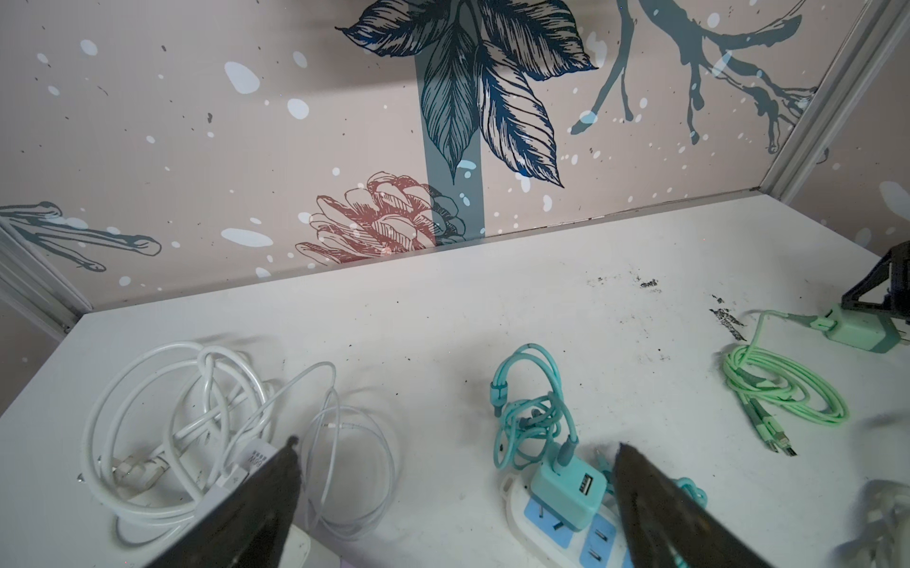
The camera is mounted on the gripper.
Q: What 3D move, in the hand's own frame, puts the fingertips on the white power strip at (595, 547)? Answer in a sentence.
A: Expressed in the hand's own frame, the displacement to the white power strip at (595, 547) is 9.8 cm right, 16.6 cm down and 5.5 cm forward.
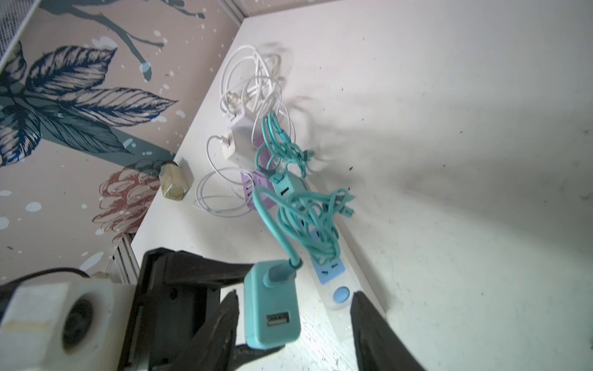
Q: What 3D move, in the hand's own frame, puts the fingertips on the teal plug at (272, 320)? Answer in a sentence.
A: Expressed in the hand's own frame, the displacement to the teal plug at (272, 320) is 1.2 cm left, 1.9 cm down and 0.4 cm forward.
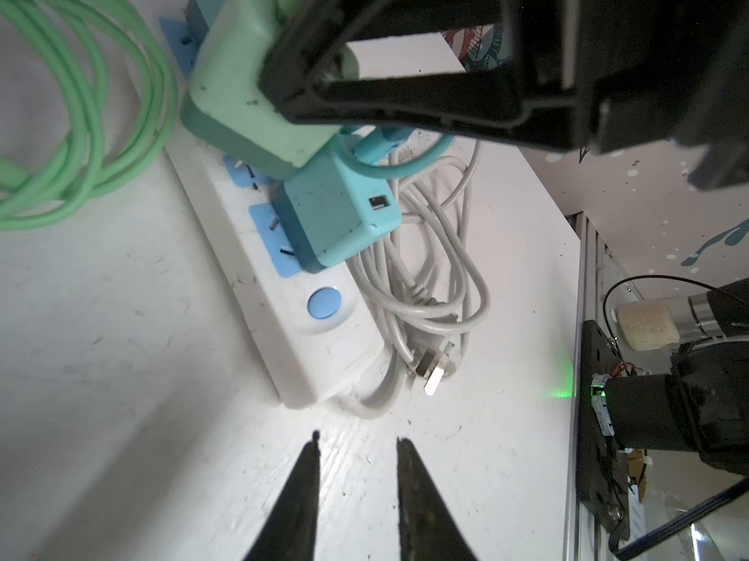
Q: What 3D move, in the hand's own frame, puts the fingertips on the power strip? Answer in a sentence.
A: Expressed in the hand's own frame, the displacement to the power strip is 2.0 cm left, 0.9 cm up and 5.1 cm forward.
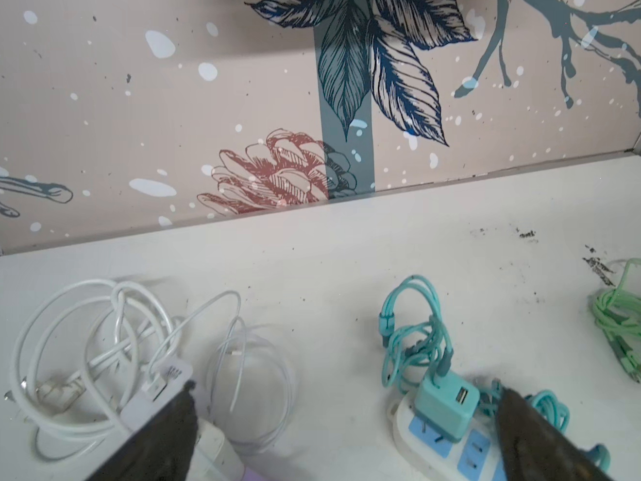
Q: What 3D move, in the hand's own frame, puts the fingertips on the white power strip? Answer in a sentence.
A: Expressed in the hand's own frame, the displacement to the white power strip is 9.1 cm right, 18.2 cm down and 7.8 cm forward.
